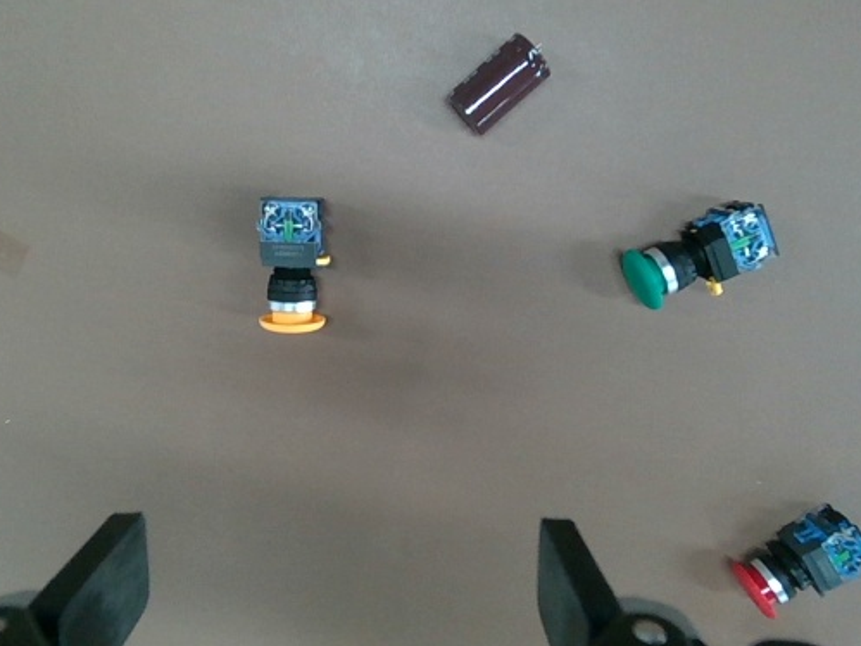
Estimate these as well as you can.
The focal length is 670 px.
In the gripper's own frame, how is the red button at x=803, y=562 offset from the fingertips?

right 27.6 cm, then down 14.4 cm, then forward 24.2 cm

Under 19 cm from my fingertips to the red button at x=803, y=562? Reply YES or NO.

NO

